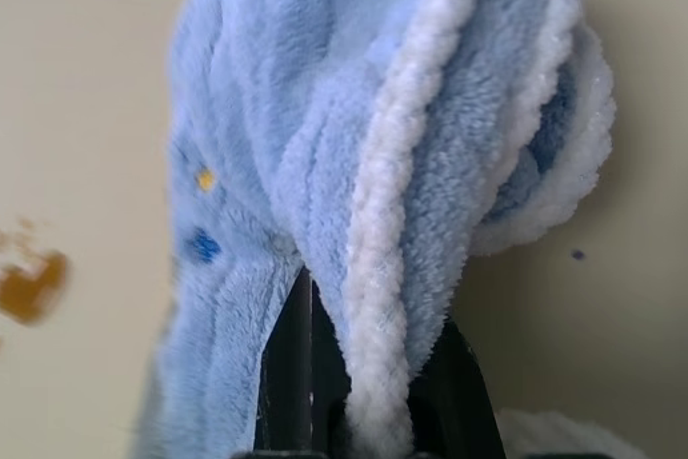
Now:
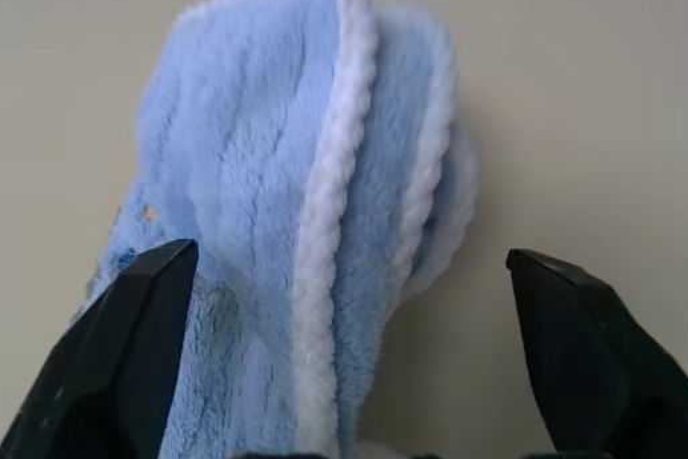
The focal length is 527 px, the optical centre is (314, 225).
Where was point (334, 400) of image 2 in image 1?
moved
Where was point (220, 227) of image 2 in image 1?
moved
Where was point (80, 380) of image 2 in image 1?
on the gripper
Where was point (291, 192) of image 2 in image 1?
moved
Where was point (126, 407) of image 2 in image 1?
on the gripper
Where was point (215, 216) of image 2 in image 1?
moved
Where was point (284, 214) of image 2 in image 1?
moved
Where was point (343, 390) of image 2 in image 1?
moved
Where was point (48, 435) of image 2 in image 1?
on the gripper
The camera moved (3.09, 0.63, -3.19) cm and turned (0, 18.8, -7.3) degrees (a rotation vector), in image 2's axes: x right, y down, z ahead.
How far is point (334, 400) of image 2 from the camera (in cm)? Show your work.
In image 1: it moved, so can't triangulate
Depth by eye: about 11.1 cm
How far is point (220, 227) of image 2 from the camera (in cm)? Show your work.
In image 1: it moved, so can't triangulate
Depth by eye: about 12.7 cm
